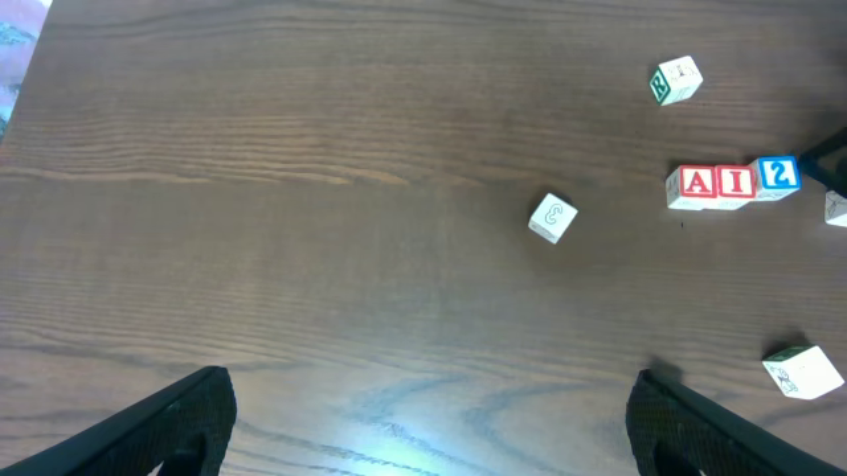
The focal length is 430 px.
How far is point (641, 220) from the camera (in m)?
0.394
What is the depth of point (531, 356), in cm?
37.7
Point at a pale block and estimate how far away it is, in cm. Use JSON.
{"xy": [678, 78], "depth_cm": 39.4}
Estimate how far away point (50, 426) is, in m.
0.418
